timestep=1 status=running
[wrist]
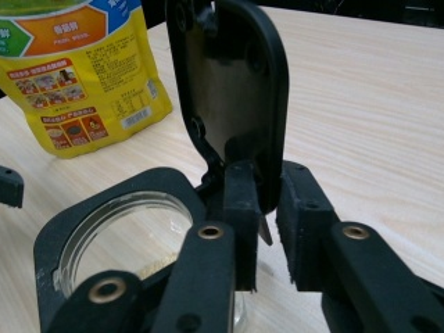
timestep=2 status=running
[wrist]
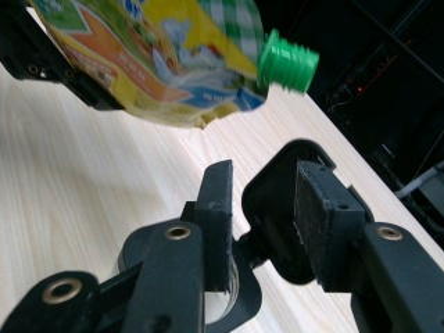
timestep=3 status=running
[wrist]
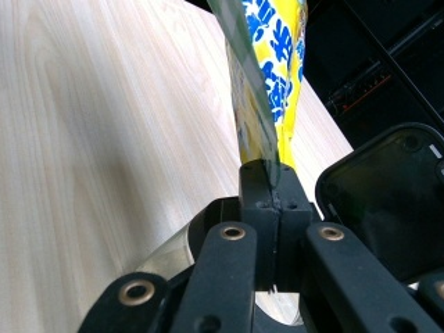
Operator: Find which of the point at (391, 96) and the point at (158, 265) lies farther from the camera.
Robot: the point at (391, 96)
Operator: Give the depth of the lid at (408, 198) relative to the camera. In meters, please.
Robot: 0.149 m
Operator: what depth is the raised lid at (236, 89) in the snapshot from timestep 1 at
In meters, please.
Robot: 0.098 m
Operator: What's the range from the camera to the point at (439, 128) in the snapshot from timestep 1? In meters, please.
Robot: 0.265 m
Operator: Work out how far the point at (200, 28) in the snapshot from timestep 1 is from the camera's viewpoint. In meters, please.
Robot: 0.100 m
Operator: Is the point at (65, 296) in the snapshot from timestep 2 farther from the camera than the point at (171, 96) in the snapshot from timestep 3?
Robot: no
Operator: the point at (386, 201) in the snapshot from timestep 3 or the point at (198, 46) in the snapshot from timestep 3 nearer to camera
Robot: the point at (386, 201) in the snapshot from timestep 3
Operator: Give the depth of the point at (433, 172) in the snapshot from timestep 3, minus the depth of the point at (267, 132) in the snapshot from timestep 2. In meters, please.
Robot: -0.330 m
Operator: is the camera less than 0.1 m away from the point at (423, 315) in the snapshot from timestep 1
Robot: yes
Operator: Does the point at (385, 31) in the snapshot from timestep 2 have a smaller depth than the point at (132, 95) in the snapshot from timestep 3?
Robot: no
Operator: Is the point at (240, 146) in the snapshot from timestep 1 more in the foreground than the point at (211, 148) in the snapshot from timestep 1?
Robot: yes
